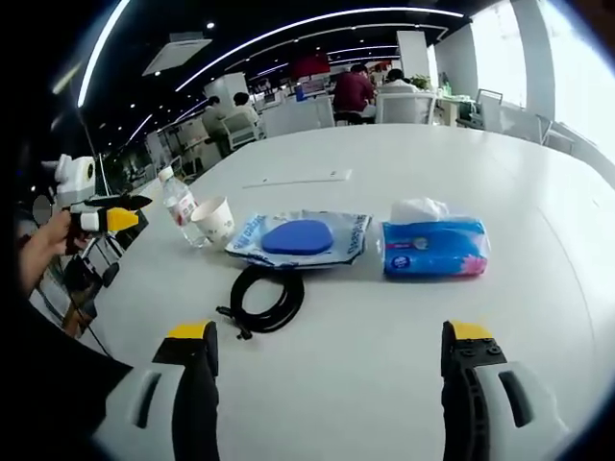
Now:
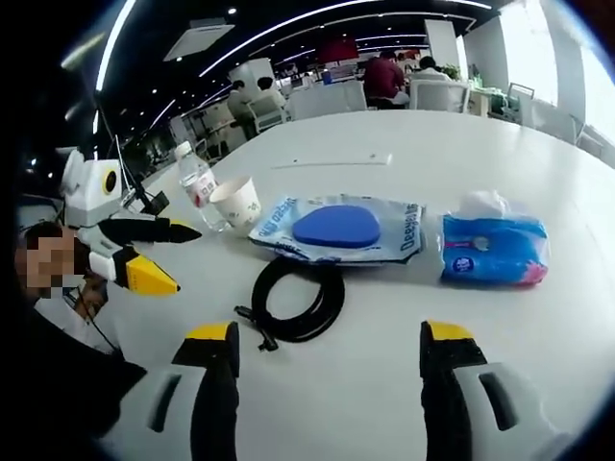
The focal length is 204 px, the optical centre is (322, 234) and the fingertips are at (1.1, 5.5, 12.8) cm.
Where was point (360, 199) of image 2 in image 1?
[318, 213]
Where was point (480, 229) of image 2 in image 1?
[417, 231]
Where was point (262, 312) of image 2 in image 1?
[239, 310]
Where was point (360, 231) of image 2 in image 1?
[316, 241]
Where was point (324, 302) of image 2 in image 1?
[287, 298]
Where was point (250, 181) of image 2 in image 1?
[225, 202]
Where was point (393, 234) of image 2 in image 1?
[342, 241]
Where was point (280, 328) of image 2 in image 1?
[252, 322]
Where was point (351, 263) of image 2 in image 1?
[306, 266]
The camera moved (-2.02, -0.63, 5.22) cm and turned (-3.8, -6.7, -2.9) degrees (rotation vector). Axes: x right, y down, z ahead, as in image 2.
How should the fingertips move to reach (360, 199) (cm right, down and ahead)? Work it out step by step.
Same point in image 1: (318, 213)
Lens distortion: small
With the camera's turn undone = (318, 213) rotated by (3.8, 6.7, 2.9) degrees = (343, 199)
Shift in x = 343 - 360 = -17 px
Pixels from centre = 343 - 322 = 21 px
Depth = (focal length · move right - pixels from centre · move ahead) / shift = (204 · (-2.02) - 21 · 5.22) / (-17) = (-412.08 - 109.62) / (-17) = -521.7 / (-17) = 30.7 cm
Right of the camera ≈ 5.9 cm
Down from the camera ≈ -5.4 cm
From the fingertips = (right, down, depth) - fingertips = (5.9, -5.4, 30.7) - (1.1, 5.5, 12.8) = (4.8, -10.9, 17.9) cm
Between the fingers? no
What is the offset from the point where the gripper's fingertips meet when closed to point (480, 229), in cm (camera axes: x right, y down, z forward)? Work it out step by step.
Same point in image 1: (417, 231)
Lens distortion: too large to triangulate
Depth ≈ 16.0 cm
Right of the camera ≈ 16.0 cm
Down from the camera ≈ -0.5 cm
From the fingertips = (right, down, depth) - fingertips = (16.0, -0.5, 16.0) - (1.1, 5.5, 12.8) = (14.9, -6.0, 3.2) cm
Between the fingers? no
